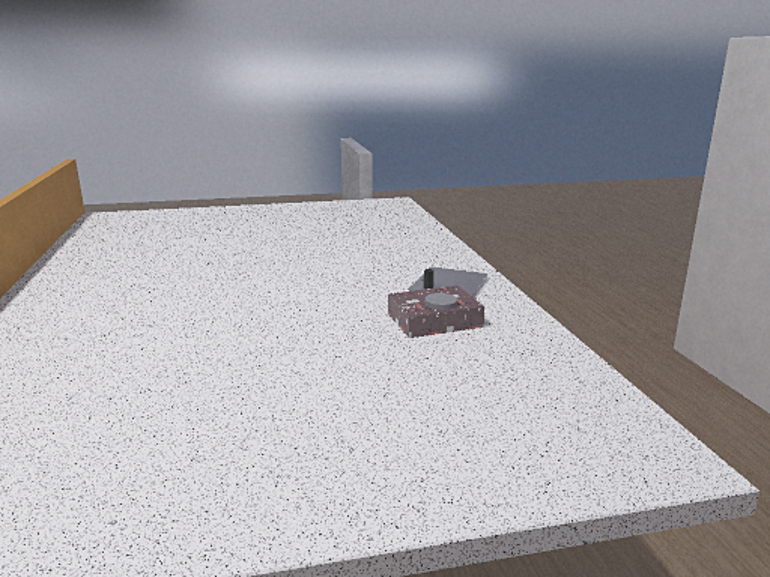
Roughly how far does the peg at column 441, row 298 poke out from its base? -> 0.8 cm.
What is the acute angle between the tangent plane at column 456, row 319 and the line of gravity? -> 1°.
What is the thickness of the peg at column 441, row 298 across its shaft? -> 4.5 cm.
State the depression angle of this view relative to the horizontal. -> 21°.
